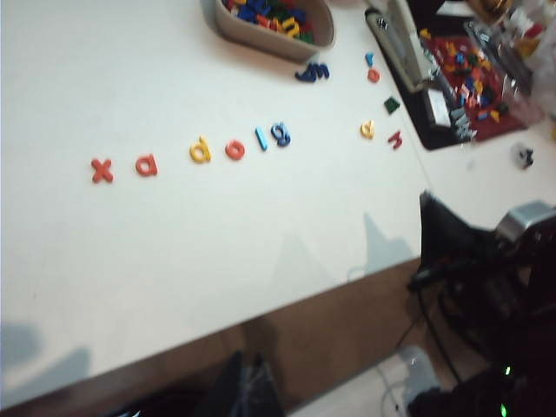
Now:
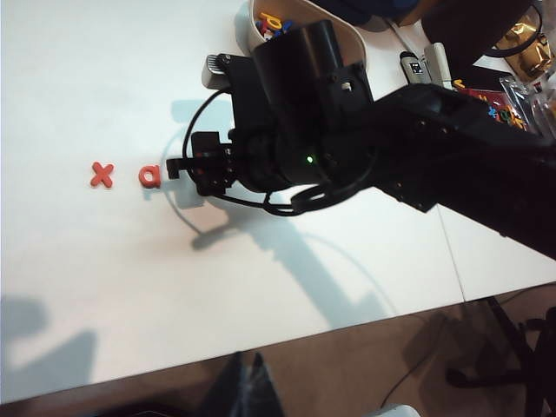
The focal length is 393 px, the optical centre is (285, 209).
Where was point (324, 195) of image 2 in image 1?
moved
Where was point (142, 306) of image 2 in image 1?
[161, 287]
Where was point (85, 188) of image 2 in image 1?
[87, 185]
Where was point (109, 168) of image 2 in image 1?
[107, 163]
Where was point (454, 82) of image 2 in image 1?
[420, 32]
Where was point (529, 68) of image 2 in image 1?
[491, 8]
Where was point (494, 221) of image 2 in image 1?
moved
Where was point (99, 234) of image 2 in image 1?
[109, 227]
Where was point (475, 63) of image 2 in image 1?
[439, 11]
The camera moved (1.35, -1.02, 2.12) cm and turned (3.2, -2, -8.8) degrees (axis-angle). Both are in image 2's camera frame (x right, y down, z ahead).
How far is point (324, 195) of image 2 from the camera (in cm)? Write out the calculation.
Same point in image 1: it moved, so can't triangulate
Estimated depth: about 28.0 cm
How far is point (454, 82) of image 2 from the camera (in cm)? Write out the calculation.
Same point in image 1: (420, 32)
Lens distortion: small
Without the rotation = (420, 32) rotated by (-3.2, 2, 8.8) degrees = (456, 79)
Shift in y = 79 - 82 = -3 px, too small to triangulate
Estimated depth: about 76.3 cm
